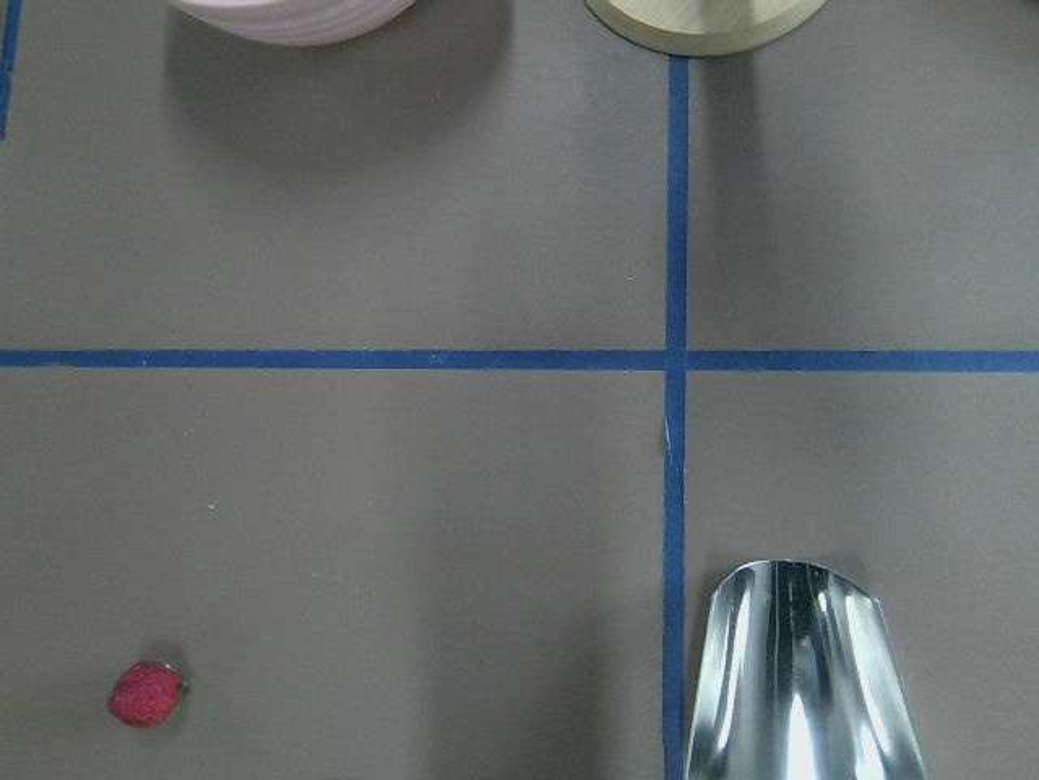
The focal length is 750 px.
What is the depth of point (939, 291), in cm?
35.2
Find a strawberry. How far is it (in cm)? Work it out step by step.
Pixel: (150, 689)
Edges: (119, 681), (174, 709)
Size in the image = √((174 - 119)² + (709 - 681)²) = 62 px
True size ≈ 3.0 cm
Distance = focal length · true size / size in the image = 750 · 3.0 / 62 = 36.3 cm
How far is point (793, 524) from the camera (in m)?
0.352
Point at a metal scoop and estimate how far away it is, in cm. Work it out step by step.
Pixel: (799, 694)
Edges: (702, 670), (895, 670)
Size in the image = 895 - 702 = 193 px
True size ≈ 8.1 cm
Distance = focal length · true size / size in the image = 750 · 8.1 / 193 = 31.5 cm
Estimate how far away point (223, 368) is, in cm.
40.8
